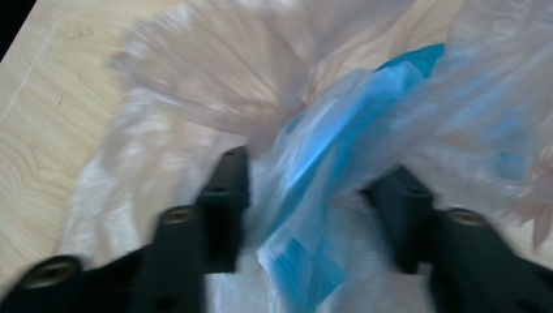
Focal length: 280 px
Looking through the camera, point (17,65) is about 0.38 m away.
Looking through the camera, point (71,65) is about 0.33 m away.
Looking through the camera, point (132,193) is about 0.24 m away.
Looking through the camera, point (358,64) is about 0.20 m away.
